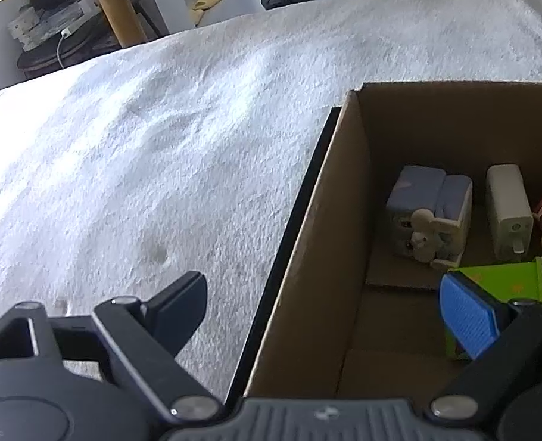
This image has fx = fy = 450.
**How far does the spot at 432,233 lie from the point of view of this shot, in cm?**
about 22.4cm

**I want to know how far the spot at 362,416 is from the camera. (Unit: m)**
about 0.060m

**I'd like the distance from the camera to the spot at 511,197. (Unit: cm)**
about 21.5cm

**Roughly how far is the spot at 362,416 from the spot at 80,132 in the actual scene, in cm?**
about 62.4cm

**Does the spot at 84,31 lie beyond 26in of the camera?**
yes

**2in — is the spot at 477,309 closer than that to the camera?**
no

